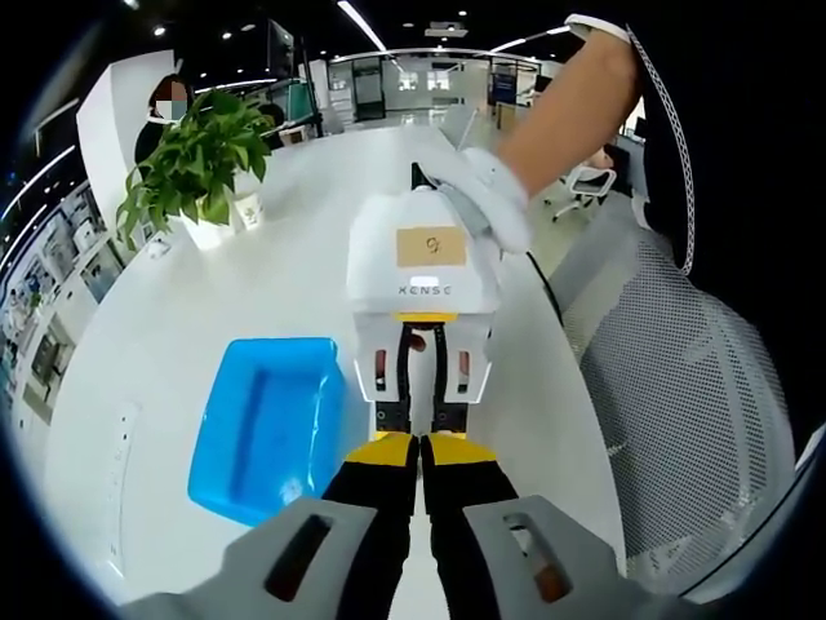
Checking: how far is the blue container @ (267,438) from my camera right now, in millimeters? It's about 210 millimeters away.
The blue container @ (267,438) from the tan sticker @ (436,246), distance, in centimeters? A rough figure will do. ~24 centimeters
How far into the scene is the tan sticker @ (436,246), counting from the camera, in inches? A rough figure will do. Depth: 4 inches.
